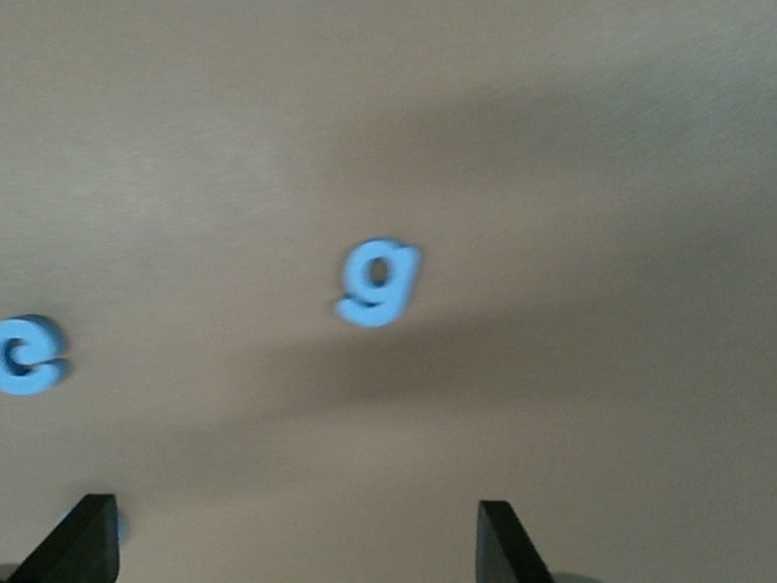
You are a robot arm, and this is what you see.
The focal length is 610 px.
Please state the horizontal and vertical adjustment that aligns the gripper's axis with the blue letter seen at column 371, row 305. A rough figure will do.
1 inch right, 2 inches up

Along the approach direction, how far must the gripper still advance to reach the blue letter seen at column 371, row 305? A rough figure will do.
3 inches

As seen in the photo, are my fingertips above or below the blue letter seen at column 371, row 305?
below

